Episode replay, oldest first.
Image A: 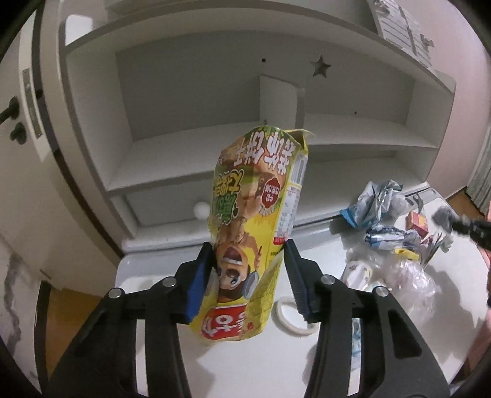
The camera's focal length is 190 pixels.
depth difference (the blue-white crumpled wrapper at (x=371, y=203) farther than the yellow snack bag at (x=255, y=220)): 6 inches
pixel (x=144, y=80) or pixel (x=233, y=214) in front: pixel (x=233, y=214)
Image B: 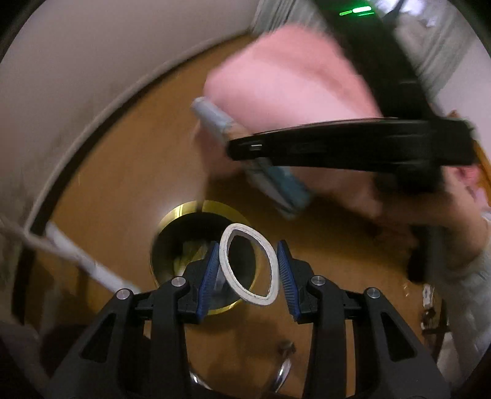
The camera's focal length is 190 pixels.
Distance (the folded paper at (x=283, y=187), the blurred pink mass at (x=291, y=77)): 19 inches
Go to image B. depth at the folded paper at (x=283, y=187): 6 inches
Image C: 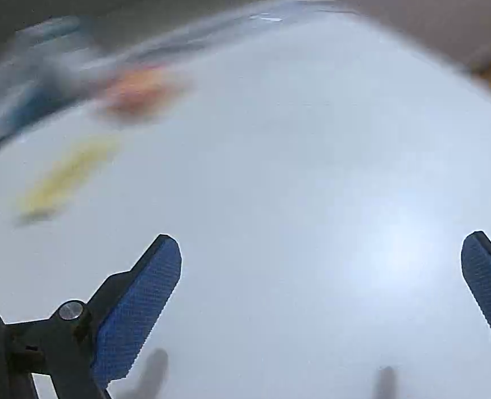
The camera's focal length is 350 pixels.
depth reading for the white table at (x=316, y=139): 9 inches
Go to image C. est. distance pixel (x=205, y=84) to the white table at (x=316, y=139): 4 inches
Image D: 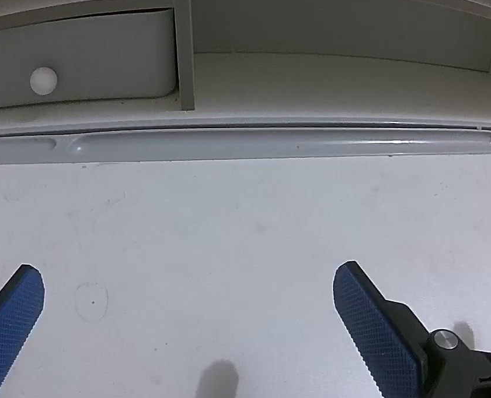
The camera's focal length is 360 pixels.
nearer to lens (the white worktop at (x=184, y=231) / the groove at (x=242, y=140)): the white worktop
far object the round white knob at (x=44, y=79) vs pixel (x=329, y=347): the round white knob at (x=44, y=79)
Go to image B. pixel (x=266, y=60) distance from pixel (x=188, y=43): 37 inches
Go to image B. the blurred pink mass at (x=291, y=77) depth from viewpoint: 18 inches
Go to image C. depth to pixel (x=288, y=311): 7 inches
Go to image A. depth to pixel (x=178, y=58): 9 inches
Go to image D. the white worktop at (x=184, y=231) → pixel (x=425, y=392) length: 6 inches
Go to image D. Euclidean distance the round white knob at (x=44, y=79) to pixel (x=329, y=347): 12 inches
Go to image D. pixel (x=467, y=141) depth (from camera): 12 inches
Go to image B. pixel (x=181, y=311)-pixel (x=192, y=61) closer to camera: pixel (x=181, y=311)
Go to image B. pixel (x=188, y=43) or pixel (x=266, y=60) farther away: pixel (x=188, y=43)
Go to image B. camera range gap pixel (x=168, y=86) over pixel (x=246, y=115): 21 inches
